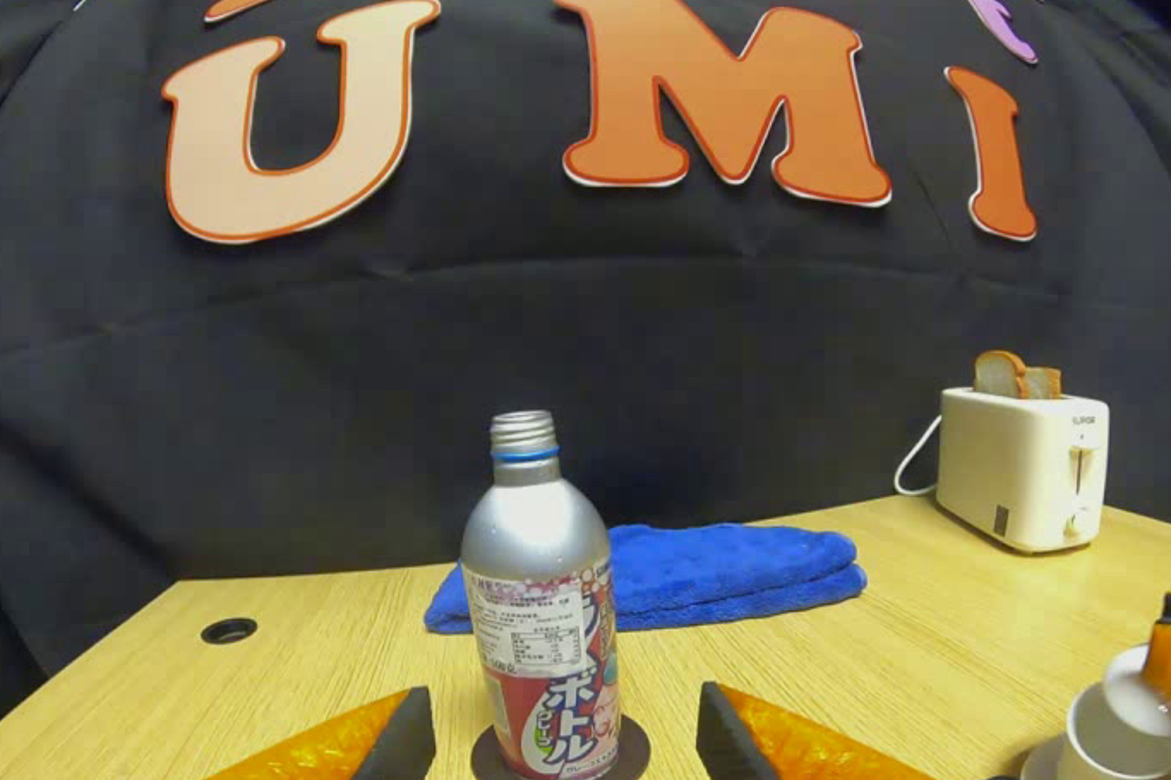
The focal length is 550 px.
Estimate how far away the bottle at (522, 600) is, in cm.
21.6
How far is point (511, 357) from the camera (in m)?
0.49
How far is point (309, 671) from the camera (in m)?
0.35
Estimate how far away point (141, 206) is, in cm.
37.2
